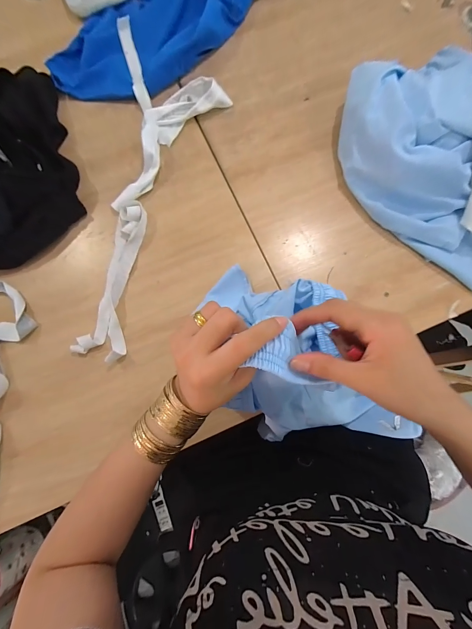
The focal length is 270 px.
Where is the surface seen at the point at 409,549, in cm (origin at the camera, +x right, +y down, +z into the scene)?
(12.0, 16.2, 18.7)

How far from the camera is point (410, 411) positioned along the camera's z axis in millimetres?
193

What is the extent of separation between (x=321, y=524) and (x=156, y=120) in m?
0.619

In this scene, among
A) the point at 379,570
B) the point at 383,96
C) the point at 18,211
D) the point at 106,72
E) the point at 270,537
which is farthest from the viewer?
the point at 106,72

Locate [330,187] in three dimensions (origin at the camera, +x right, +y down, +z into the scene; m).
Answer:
(0.165, -0.220, 0.471)

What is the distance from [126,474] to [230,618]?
157 mm

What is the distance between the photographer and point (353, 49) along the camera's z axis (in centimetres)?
54.0

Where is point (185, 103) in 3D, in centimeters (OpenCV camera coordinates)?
(-9.3, -38.8, 49.7)

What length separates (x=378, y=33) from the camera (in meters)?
0.544

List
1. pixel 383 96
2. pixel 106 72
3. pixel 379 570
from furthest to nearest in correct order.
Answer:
pixel 106 72, pixel 383 96, pixel 379 570

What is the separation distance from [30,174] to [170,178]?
227mm

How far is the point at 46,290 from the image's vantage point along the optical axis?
453 mm

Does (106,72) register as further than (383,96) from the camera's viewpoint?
Yes

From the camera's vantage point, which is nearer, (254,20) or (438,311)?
(438,311)

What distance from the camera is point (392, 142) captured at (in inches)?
15.01

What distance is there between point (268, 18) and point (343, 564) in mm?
849

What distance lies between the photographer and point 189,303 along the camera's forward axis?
1.458 ft

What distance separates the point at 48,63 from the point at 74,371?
564 millimetres

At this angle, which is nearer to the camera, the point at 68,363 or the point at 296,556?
the point at 296,556

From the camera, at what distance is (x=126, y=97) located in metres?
0.527

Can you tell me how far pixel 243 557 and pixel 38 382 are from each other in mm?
387

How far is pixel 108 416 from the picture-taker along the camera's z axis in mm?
410

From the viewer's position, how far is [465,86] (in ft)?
1.215
